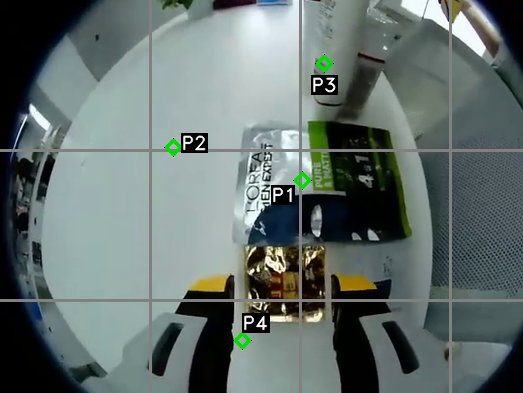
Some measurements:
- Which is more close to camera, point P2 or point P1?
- point P1
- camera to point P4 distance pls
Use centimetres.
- about 11.1 centimeters
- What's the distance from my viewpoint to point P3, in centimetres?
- about 9.3 centimeters
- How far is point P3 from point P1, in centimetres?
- about 9.6 centimeters
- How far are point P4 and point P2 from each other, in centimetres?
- about 20.4 centimeters
